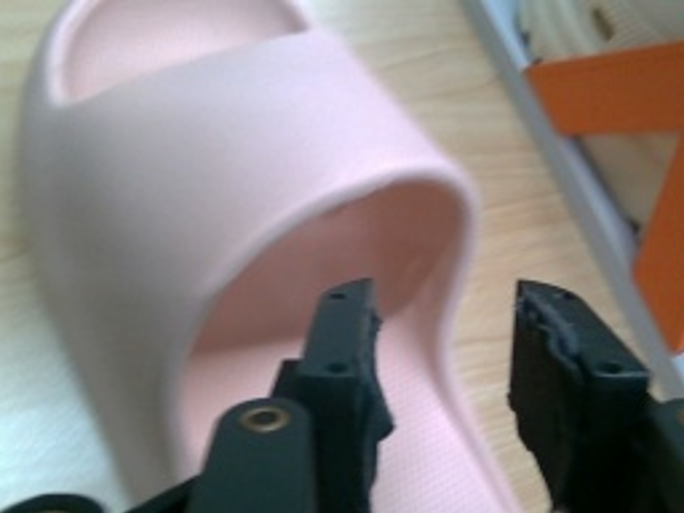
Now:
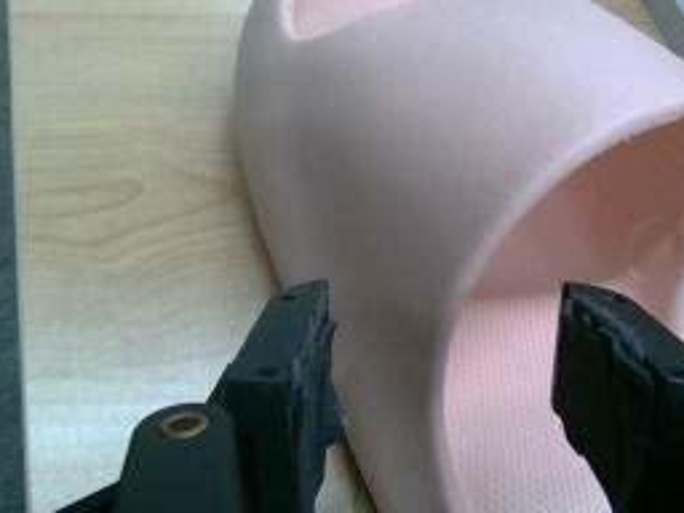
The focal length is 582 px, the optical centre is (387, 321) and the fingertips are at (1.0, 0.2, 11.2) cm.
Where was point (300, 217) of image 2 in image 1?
[68, 278]
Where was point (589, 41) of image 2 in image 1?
[319, 109]
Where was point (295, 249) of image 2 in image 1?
[63, 304]
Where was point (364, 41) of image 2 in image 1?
[122, 105]
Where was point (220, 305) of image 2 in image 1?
[5, 364]
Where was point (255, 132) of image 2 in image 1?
[29, 189]
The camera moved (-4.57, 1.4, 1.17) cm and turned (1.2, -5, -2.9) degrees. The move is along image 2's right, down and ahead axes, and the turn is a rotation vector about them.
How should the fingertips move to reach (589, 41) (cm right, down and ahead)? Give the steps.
Same point in image 1: (319, 109)
Lens distortion: small
With the camera's turn undone = (319, 109) rotated by (-1.2, 5, 2.9) degrees = (381, 122)
Parallax in x = 381 - 589 = -208 px
Pixels from centre = 381 - 387 = -6 px
Depth = (focal length * move right - pixels from centre * move ahead) / parallax = (582 * (-4.57) - (-6) * 1.17) / (-208) = (-2659.74 - (-7.02)) / (-208) = -2652.72 / (-208) = 12.8 cm
Right of the camera = (x - centre x) * depth / focal length = (589 - 387) * 12.8 / 582 = 4.4 cm
Down from the camera = (y - centre y) * depth / focal length = (41 - 321) * 12.8 / 582 = -6.2 cm
From the fingertips = (right, down, depth) - fingertips = (4.4, -6.2, 12.8) - (1.0, 0.2, 11.2) = (3.4, -6.4, 1.6) cm
Would closing now pinch that exact spot? no
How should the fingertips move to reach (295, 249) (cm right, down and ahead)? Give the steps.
Same point in image 1: (63, 304)
Lens distortion: small
With the camera's turn undone = (63, 304) rotated by (-1.2, 5, 2.9) degrees = (128, 302)
Parallax in x = 128 - 295 = -167 px
Pixels from centre = 128 - 387 = -259 px
Depth = (focal length * move right - pixels from centre * move ahead) / parallax = (582 * (-4.57) - (-259) * 1.17) / (-167) = (-2659.74 - (-303.03)) / (-167) = -2356.71 / (-167) = 14.1 cm
Right of the camera = (x - centre x) * depth / focal length = (295 - 387) * 14.1 / 582 = -2.2 cm
Down from the camera = (y - centre y) * depth / focal length = (249 - 321) * 14.1 / 582 = -1.7 cm
From the fingertips = (right, down, depth) - fingertips = (-2.2, -1.7, 14.1) - (1.0, 0.2, 11.2) = (-3.2, -1.9, 2.9) cm
Would closing now pinch that exact spot? no
